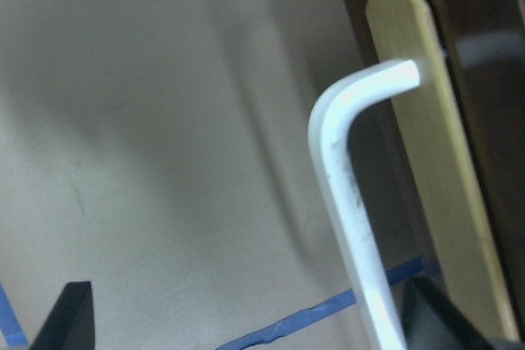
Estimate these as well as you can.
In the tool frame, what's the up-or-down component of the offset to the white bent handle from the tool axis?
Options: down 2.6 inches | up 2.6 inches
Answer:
up 2.6 inches
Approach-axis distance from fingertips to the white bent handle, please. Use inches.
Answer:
0.4 inches.
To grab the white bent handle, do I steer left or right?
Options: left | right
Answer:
right
